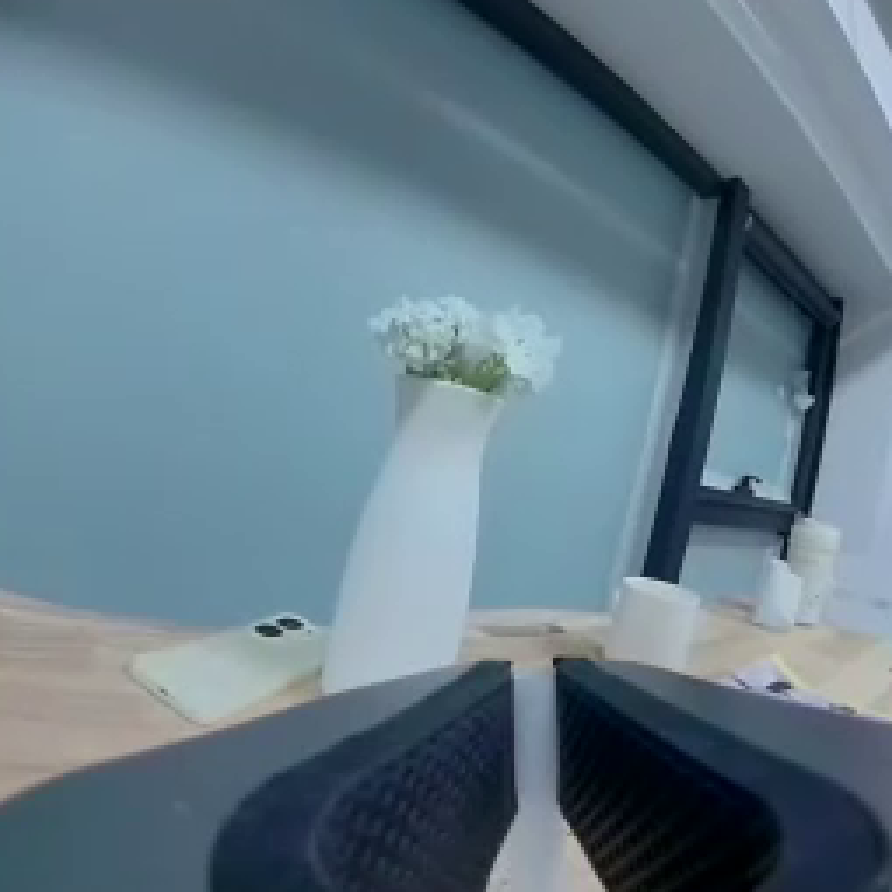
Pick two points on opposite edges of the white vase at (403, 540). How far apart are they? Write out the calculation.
Real size ≈ 7.9 cm
Endpoints: (358, 529), (474, 558)
Apparent size = √((474 − 358)² + (558 − 529)²) = 120 px
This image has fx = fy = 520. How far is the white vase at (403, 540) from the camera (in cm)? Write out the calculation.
Depth = focal length × real size ÷ apparent size = 520 × 7.9 ÷ 120 = 34.2 cm
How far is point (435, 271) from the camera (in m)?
0.895
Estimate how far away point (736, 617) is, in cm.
79.5
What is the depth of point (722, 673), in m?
0.530
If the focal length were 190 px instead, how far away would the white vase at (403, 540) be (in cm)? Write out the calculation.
Depth = focal length × real size ÷ apparent size = 190 × 7.9 ÷ 120 = 12.5 cm
